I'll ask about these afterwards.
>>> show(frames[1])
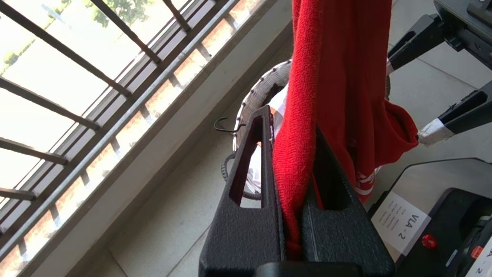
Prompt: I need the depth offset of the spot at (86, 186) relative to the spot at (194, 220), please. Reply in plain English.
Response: Around -17.4 cm, I think.

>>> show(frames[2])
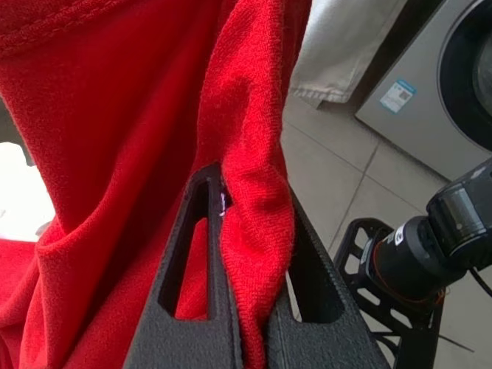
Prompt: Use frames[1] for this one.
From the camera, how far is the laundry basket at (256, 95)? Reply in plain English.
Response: 79.4 cm or so.

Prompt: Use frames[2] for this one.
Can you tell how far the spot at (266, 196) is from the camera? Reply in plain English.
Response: Depth: 8.9 cm.

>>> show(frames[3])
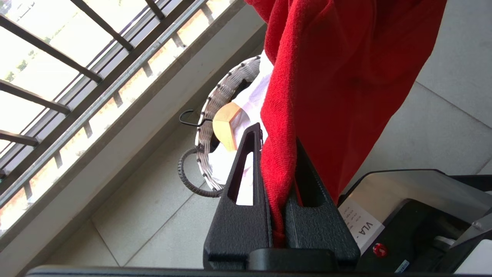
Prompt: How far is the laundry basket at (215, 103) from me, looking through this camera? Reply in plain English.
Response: The camera is 62.6 cm from the laundry basket at (215, 103).

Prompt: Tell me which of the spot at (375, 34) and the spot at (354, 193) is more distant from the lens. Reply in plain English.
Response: The spot at (354, 193) is farther.

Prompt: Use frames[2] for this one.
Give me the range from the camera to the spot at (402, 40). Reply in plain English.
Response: The depth is 149.1 cm.

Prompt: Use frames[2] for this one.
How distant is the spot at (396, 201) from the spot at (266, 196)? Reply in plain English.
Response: Just about 145.7 cm.

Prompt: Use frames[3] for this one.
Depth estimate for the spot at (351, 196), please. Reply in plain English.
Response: Estimated at 57.0 cm.

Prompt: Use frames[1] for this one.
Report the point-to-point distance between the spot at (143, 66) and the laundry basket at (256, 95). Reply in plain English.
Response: That's roughly 35.9 cm.

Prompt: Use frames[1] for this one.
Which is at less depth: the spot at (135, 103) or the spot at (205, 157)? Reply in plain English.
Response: The spot at (135, 103) is closest.

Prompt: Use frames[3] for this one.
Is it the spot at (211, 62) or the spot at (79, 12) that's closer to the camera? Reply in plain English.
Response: The spot at (79, 12), by the look of it.

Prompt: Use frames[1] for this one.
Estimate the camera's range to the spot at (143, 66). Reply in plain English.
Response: Approximately 90.7 cm.

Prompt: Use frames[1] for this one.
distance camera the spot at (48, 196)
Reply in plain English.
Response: I'd estimate 90.0 cm.

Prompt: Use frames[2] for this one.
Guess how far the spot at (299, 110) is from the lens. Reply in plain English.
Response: The depth is 156.5 cm.

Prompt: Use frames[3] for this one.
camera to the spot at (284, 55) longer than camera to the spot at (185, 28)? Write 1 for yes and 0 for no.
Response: 0

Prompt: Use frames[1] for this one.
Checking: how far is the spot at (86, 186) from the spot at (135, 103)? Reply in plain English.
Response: It's about 27.8 cm.

